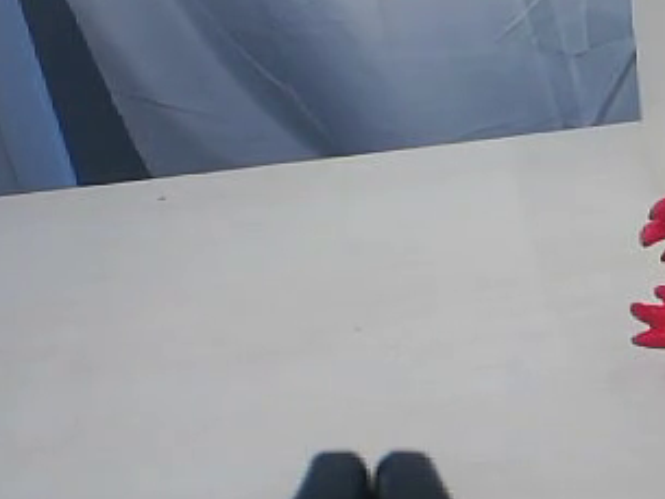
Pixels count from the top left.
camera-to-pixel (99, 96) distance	99 centimeters
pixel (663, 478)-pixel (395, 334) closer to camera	pixel (663, 478)
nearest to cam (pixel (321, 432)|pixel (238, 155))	pixel (321, 432)
